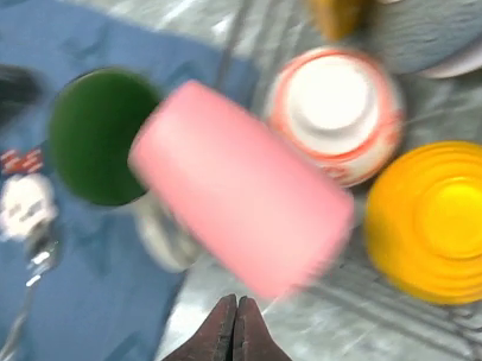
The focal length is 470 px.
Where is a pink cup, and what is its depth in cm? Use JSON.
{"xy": [264, 211], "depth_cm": 22.2}
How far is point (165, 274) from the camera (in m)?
0.430
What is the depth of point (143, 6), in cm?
44.1
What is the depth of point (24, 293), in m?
0.464
